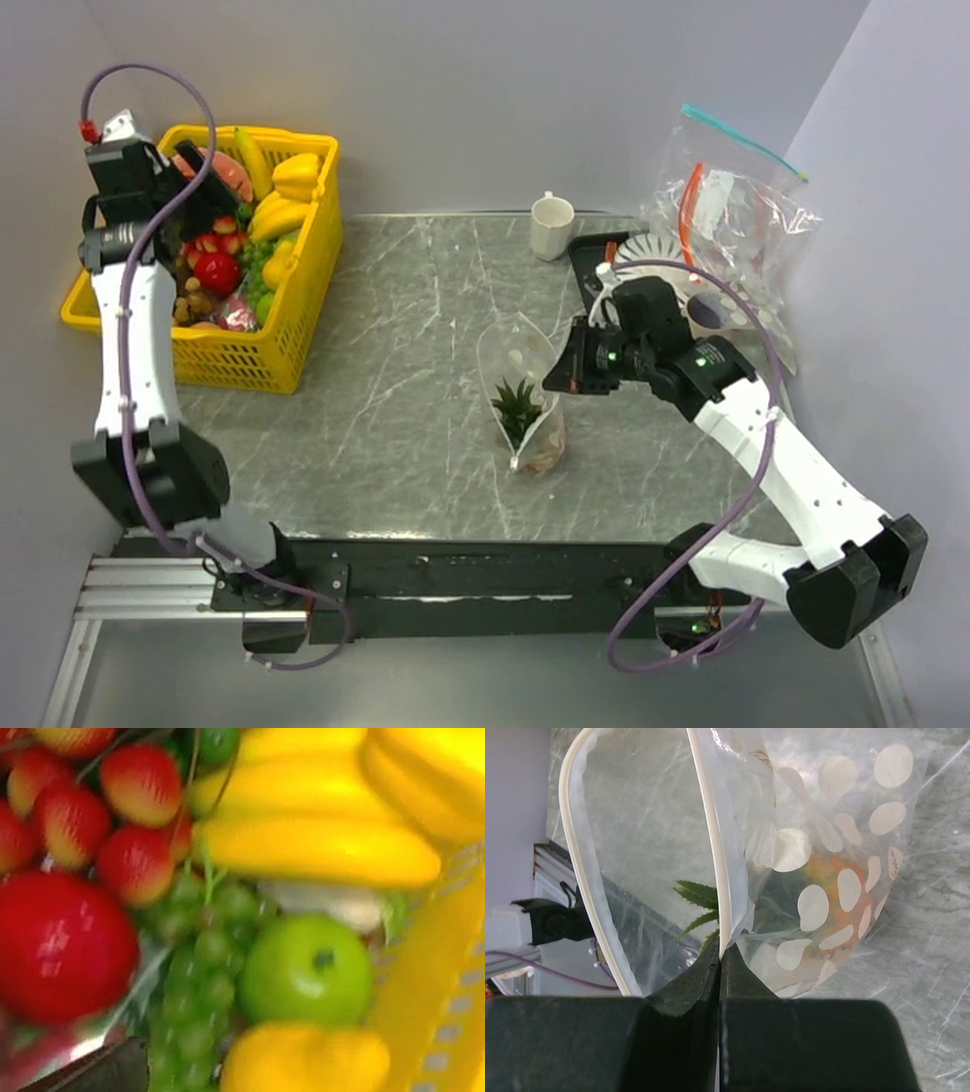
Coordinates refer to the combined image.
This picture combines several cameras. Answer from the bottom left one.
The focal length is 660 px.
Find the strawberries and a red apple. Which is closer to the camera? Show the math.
Strawberries: at (27, 740), depth ≈ 32.2 cm
Red apple: at (49, 943), depth ≈ 29.1 cm
Depths: 29.1 < 32.2
Closer: red apple
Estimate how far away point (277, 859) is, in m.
0.36
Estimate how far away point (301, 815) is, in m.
0.36
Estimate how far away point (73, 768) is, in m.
0.32
